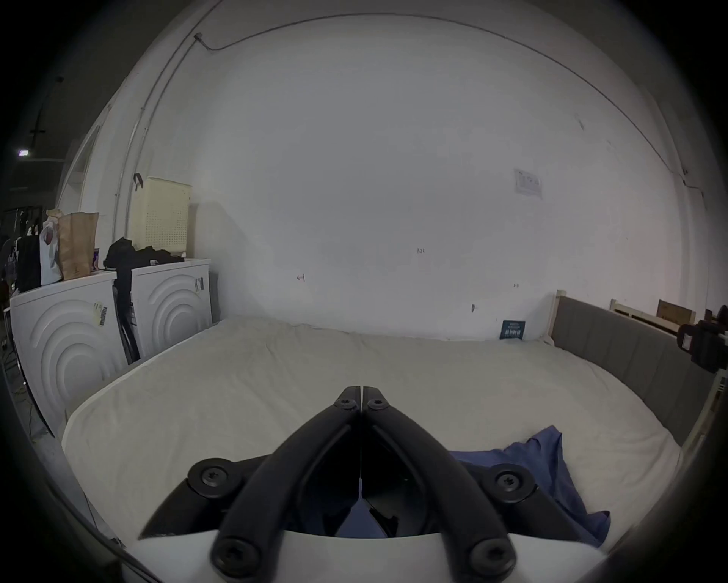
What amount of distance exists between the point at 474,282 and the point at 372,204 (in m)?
0.700

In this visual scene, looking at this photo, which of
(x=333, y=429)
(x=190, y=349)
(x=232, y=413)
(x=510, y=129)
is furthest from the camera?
(x=510, y=129)

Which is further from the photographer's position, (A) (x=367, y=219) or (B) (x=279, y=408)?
(A) (x=367, y=219)

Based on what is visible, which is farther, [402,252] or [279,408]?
[402,252]

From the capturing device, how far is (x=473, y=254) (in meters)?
1.077

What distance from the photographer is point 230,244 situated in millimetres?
1196

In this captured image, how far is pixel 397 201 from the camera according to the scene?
1.069 metres

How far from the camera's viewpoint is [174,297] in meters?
0.828

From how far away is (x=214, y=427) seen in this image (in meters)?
0.370

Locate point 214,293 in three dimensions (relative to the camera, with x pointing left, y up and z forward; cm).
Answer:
(103.7, -0.3, 126.4)

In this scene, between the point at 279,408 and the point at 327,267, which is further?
the point at 327,267

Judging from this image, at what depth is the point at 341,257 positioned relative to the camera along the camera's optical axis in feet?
3.758

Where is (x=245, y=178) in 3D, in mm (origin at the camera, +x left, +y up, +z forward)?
(754, 722, 1115)

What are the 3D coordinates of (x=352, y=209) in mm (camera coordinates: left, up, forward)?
(66, 443, 1098)

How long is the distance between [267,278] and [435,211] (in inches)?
40.44

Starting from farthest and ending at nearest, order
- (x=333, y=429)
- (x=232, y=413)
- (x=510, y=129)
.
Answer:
(x=510, y=129) → (x=232, y=413) → (x=333, y=429)

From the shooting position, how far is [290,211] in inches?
44.39

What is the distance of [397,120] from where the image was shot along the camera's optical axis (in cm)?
97.9

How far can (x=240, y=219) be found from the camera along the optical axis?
1.163m

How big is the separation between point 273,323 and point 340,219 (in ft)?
2.179

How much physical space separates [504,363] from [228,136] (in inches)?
84.97

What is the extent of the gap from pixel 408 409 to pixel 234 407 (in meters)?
0.477

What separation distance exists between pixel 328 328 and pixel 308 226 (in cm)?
58.6
